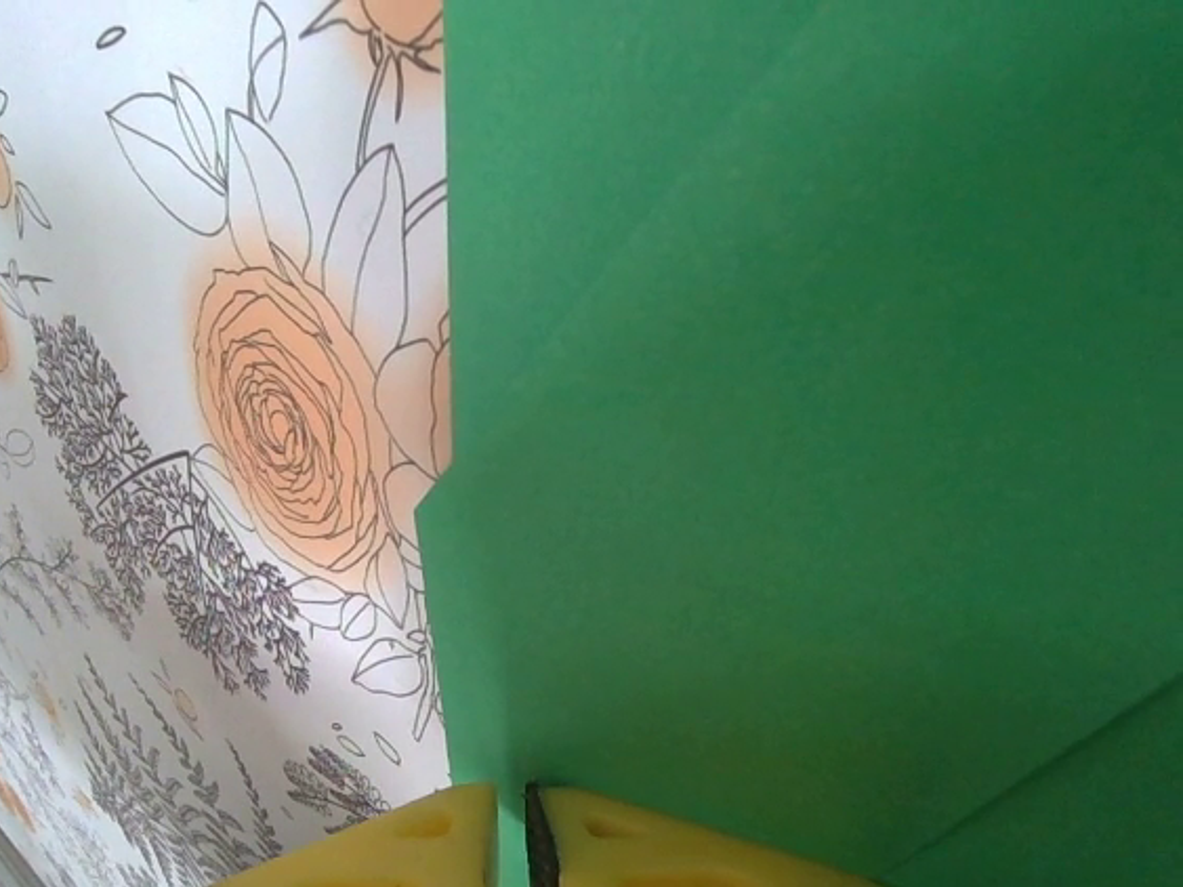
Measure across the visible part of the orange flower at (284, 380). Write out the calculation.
True span ≈ 3.9 cm
Opposite edges: (259, 270), (332, 581)
Span in pixels = √((332 - 259)² + (581 - 270)²) = 319 px
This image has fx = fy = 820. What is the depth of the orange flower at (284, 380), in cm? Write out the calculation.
Depth = focal length × true span / span in pixels = 820 × 3.9 / 319 = 10.0 cm
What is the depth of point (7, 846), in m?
0.509
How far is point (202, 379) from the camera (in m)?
0.110
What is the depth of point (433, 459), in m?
0.084
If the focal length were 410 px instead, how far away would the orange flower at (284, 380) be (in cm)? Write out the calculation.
Depth = focal length × true span / span in pixels = 410 × 3.9 / 319 = 5.0 cm
